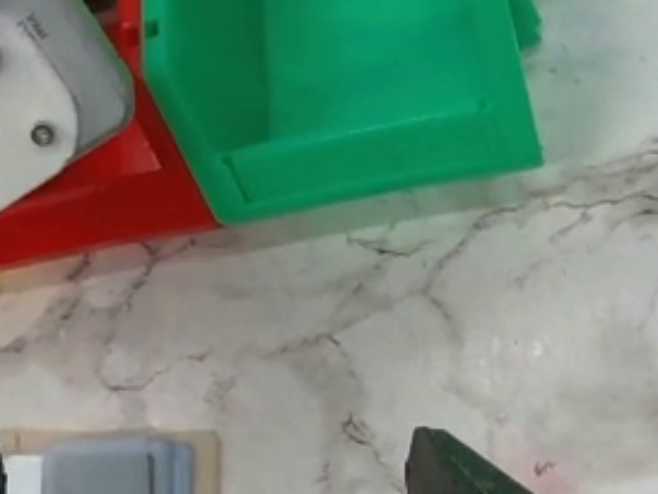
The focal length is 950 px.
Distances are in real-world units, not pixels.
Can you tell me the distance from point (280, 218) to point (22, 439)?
158 millimetres

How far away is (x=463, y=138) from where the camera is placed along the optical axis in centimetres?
31.8

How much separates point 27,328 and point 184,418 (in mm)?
96

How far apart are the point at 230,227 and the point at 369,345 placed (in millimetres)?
80

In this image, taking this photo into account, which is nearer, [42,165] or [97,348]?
[42,165]

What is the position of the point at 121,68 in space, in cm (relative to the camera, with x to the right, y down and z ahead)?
(-4.8, -4.1, 22.0)

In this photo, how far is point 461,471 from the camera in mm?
120

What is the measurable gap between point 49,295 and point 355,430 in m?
0.162

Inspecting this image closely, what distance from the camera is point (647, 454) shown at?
312 mm

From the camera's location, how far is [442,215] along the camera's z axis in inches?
14.06

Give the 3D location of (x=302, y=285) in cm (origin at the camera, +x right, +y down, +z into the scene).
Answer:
(-1.1, 1.6, 37.4)

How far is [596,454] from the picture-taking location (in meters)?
0.317

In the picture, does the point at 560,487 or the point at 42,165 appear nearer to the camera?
the point at 42,165

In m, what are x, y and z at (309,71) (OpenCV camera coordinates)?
(-0.009, -0.070, 0.389)

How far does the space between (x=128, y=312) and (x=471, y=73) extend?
17.2cm

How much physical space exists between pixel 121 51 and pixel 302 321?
0.399ft

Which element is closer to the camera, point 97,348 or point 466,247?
point 466,247

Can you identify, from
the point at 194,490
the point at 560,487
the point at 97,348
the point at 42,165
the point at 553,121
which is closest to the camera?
the point at 42,165

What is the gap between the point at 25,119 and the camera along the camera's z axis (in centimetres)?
20.7

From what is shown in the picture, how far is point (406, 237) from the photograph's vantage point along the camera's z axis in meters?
0.361

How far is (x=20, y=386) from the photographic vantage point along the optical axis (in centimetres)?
42.1

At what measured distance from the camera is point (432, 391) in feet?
1.129

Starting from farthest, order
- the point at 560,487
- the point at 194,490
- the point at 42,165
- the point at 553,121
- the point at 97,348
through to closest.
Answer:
the point at 97,348, the point at 194,490, the point at 553,121, the point at 560,487, the point at 42,165
